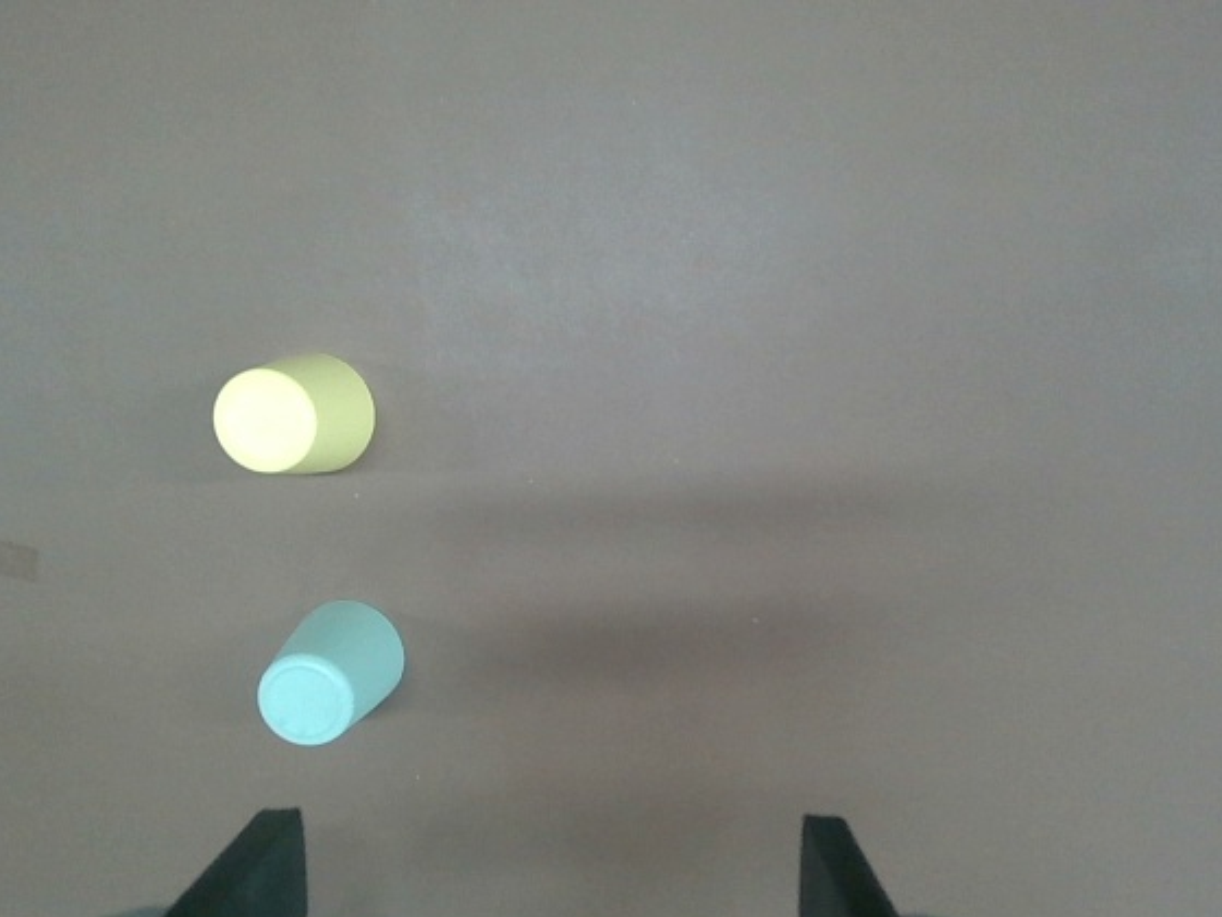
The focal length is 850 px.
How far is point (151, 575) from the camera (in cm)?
55.9
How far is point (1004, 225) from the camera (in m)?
0.515
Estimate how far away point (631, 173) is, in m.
0.511
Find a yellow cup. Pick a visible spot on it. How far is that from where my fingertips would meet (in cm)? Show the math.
Where the fingertips would meet: pixel (560, 835), depth ≈ 16.4 cm
Yellow cup: pixel (297, 413), depth ≈ 45.8 cm
Ahead = object depth - fingertip depth = 45.8 - 16.4 = 29.4 cm
Right of the fingertips ≈ -16.3 cm
Down from the fingertips ≈ -12.2 cm
Distance = √(ahead² + right² + down²) = √(29.4² + (-16.3)² + (-12.2)²) = 35.8 cm
